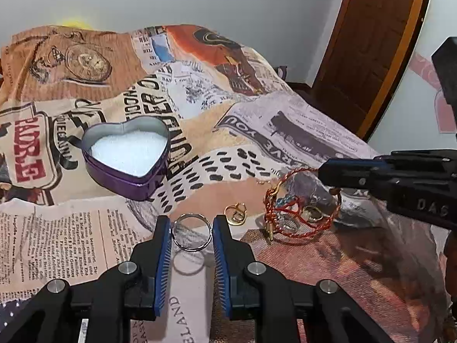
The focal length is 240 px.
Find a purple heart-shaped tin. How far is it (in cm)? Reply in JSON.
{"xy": [131, 187], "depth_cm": 22.5}
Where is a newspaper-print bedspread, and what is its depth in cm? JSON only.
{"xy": [23, 218], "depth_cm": 18.2}
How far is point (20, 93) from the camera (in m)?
0.388
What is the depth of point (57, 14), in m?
0.970
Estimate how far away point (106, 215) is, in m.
0.213
